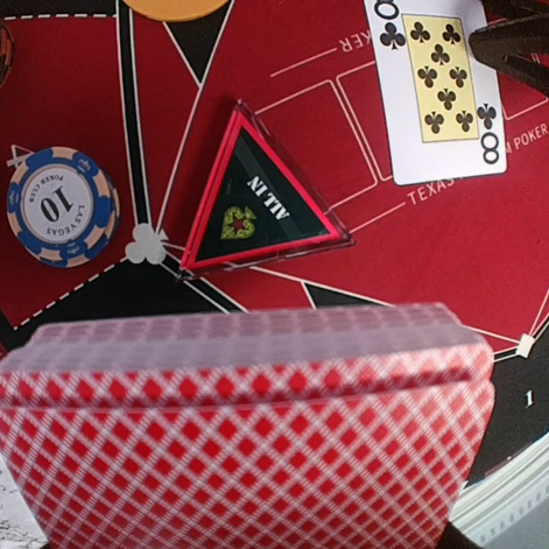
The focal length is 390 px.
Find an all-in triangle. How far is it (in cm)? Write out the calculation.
Pixel: (259, 215)
Endpoints: (181, 264), (294, 173)
Apparent size = √((294 - 181)² + (264 - 173)²) = 145 px
Physical size ≈ 5.4 cm
Depth = focal length × physical size / apparent size = 390 × 5.4 / 145 = 14.5 cm
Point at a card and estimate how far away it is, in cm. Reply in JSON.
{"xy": [440, 96], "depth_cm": 13.9}
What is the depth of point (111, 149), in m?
0.13
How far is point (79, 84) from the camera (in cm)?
12.2
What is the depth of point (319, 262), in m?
0.16
